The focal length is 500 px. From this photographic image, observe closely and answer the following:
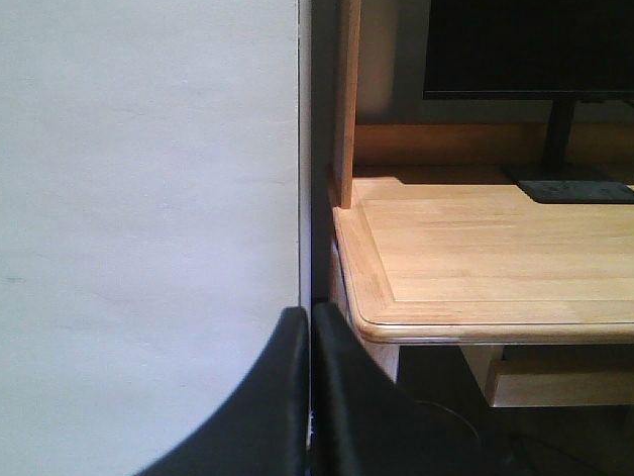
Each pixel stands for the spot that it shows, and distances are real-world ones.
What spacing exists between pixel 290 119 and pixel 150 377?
0.52m

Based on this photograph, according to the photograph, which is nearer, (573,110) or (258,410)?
(258,410)

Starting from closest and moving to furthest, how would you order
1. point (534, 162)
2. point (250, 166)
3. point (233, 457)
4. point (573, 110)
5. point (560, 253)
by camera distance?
point (233, 457), point (560, 253), point (250, 166), point (573, 110), point (534, 162)

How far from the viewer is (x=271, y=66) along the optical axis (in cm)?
67.1

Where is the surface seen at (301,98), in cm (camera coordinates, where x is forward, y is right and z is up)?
(69.5, -2.2, 19.6)

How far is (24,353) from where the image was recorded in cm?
86.3

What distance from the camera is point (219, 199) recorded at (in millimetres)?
756

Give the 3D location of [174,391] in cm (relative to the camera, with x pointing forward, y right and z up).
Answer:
(91.2, -25.6, -27.5)

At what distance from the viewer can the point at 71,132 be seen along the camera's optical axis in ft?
2.31

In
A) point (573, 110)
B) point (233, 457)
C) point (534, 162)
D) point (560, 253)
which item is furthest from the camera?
point (534, 162)

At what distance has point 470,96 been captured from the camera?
0.78 meters

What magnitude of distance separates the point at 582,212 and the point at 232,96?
21.30 inches

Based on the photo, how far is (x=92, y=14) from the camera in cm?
63.5

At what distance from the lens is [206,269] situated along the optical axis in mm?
807

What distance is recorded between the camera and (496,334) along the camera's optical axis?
0.50 metres

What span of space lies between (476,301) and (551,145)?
502 mm

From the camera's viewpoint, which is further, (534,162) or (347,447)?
(534,162)

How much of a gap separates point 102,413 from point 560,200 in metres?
0.87

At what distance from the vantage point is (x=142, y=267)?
2.628 ft

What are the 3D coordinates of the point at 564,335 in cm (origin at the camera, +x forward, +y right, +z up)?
(50.5, 24.3, -9.5)

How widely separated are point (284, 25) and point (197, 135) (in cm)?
19.5

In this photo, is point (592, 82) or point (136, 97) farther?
point (592, 82)

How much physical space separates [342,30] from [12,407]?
2.834 ft
